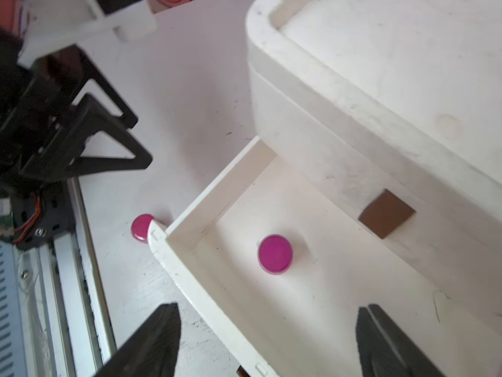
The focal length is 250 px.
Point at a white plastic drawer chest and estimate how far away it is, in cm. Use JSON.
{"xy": [470, 69], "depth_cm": 15.5}
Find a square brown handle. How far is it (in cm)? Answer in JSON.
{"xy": [385, 212], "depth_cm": 16.4}
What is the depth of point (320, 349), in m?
0.237
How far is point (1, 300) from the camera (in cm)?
31.3
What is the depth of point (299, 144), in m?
0.188
